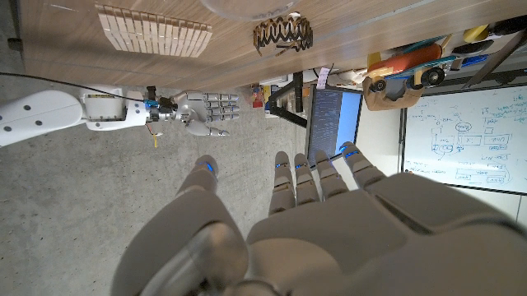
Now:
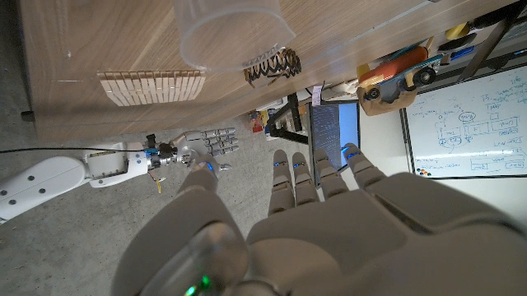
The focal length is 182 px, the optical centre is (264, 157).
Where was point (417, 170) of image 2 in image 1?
[406, 171]
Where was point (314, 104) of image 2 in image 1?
[318, 87]
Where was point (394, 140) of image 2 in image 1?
[389, 138]
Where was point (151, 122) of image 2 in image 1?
[148, 77]
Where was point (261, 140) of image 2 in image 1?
[260, 116]
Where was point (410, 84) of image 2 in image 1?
[417, 82]
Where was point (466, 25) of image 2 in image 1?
[486, 28]
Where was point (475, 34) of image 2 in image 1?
[492, 42]
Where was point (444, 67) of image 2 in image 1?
[453, 73]
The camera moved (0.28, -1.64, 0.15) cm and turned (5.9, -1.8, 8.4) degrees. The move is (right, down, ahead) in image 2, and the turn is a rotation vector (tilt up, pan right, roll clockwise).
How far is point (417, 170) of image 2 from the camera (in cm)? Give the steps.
Same point in image 1: (406, 171)
Lens distortion: small
Corrected for the turn = (406, 171) rotated by (-5.9, 1.8, -8.4) degrees = (418, 168)
Shift in y = 168 − 170 = -2 px, too small to triangulate
Estimated depth ≈ 178.3 cm
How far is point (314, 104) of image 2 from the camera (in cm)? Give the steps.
Same point in image 1: (318, 87)
Lens distortion: small, but non-square pixels can throw off triangulation
Estimated depth ≈ 80.9 cm
